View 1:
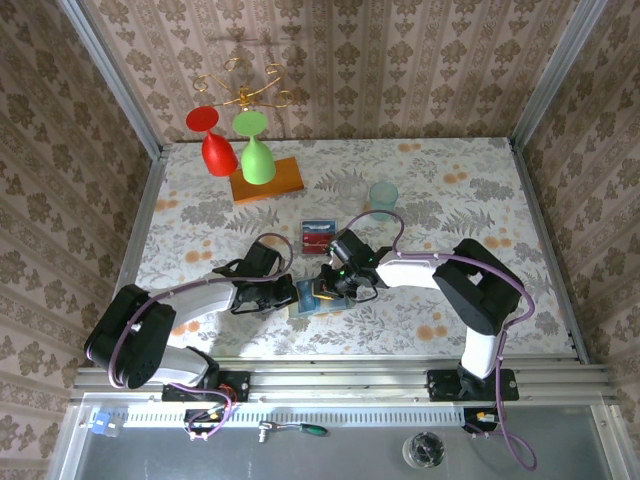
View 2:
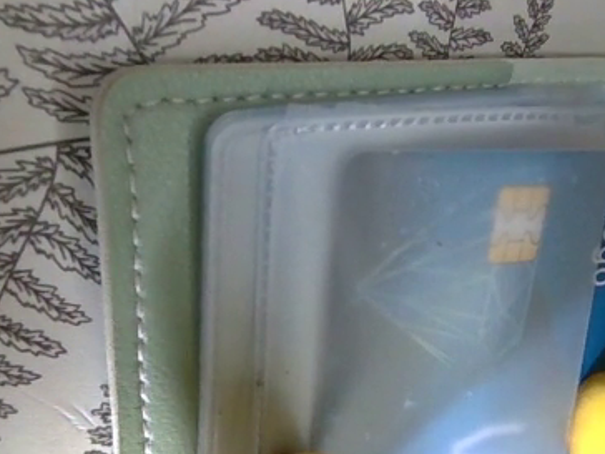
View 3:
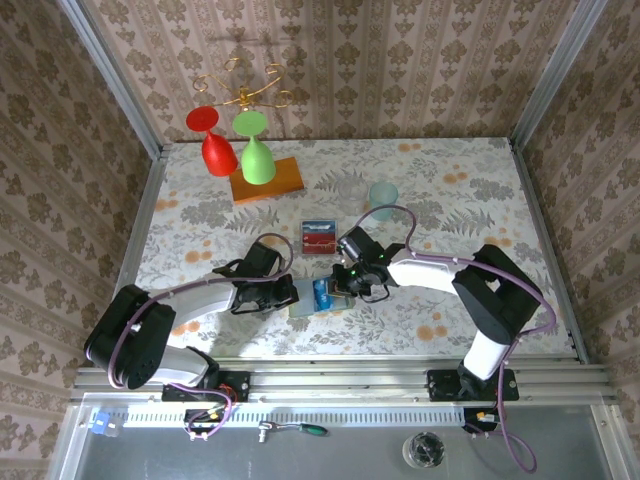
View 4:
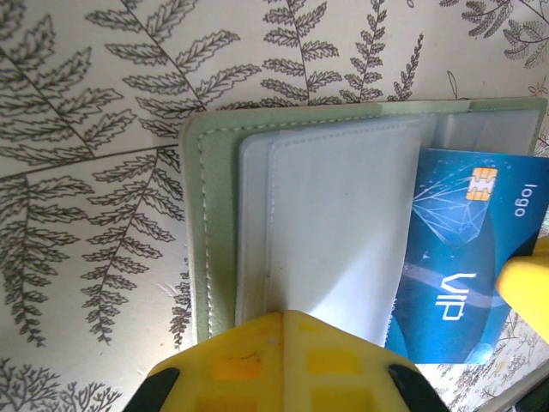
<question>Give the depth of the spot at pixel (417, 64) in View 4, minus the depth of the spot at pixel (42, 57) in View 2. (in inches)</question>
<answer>1.4 inches</answer>
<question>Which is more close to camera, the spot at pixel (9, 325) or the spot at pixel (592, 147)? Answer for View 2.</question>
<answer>the spot at pixel (9, 325)</answer>
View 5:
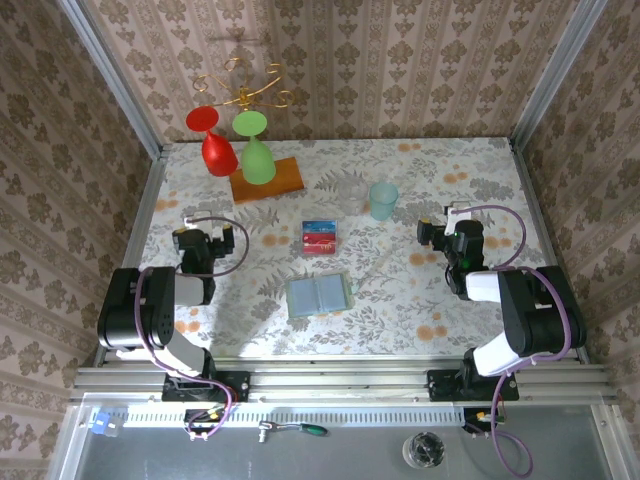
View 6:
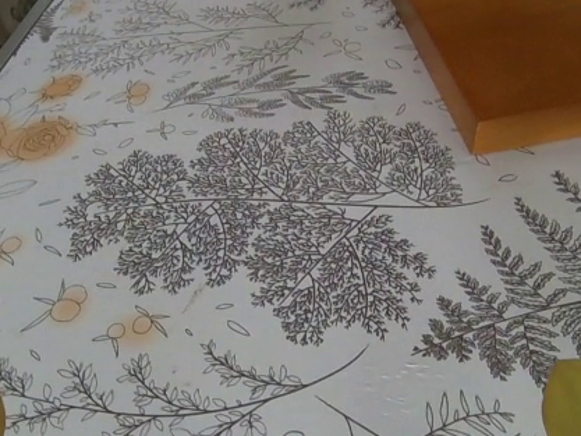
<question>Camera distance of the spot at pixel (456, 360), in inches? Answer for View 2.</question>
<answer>4.0 inches</answer>
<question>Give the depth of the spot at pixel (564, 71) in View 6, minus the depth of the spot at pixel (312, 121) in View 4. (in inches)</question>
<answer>5.0 inches</answer>
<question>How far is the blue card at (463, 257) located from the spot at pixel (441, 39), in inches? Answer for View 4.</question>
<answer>2.9 inches</answer>
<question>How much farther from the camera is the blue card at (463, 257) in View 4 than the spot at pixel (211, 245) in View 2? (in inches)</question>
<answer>1.6 inches</answer>
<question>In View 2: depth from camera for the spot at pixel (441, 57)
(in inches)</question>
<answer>3.7 inches</answer>
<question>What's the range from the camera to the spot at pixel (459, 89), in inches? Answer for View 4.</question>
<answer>4.6 inches</answer>
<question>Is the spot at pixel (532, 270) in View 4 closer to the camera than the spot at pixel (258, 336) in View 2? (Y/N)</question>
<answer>N</answer>
